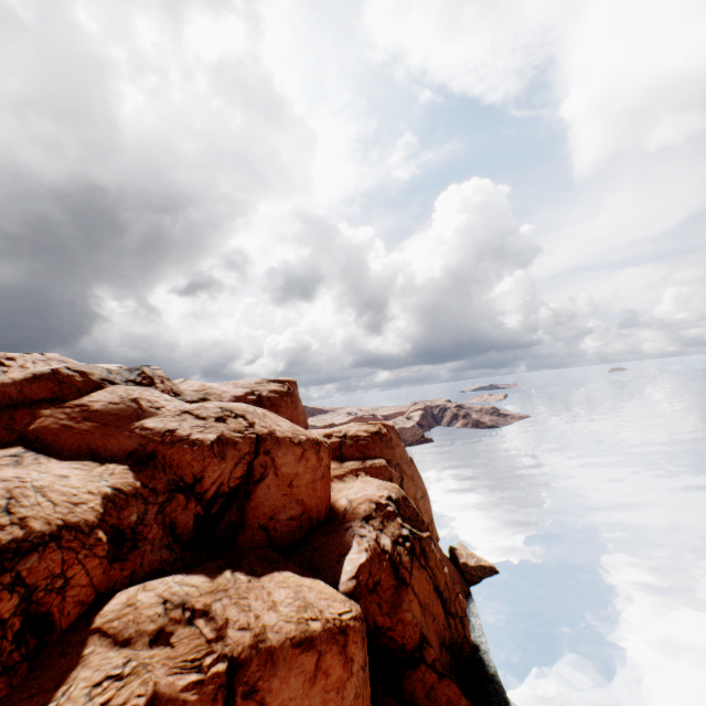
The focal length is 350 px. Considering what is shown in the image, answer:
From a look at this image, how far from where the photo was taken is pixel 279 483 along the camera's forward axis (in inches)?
1199

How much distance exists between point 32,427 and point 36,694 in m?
16.4

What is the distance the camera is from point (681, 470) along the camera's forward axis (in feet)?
230

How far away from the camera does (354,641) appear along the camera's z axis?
20.0 meters

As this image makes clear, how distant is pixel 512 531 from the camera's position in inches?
2178

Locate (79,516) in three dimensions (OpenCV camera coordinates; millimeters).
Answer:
(-13874, 8324, 17938)

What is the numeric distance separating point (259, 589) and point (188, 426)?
1316 centimetres

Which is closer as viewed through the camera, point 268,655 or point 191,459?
point 268,655

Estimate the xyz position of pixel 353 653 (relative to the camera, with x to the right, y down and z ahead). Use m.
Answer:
(0.03, 16.81, 19.73)

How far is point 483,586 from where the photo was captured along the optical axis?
42.9 metres

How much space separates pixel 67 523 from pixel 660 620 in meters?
49.9

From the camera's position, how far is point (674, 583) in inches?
1533

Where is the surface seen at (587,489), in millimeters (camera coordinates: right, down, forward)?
(44741, 26003, 67375)

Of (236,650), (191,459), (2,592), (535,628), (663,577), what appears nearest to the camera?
(2,592)

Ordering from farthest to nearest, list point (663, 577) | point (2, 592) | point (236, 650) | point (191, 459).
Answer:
1. point (663, 577)
2. point (191, 459)
3. point (236, 650)
4. point (2, 592)

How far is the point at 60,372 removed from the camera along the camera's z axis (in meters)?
28.2

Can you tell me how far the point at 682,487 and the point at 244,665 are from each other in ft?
259

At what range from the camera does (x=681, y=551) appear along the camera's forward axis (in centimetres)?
4444

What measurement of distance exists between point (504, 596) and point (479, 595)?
9.14 ft

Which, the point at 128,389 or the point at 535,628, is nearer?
the point at 128,389

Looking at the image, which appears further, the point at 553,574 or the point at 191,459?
the point at 553,574

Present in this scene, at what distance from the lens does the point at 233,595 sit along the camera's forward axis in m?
19.4

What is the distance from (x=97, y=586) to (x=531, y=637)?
37.8 m
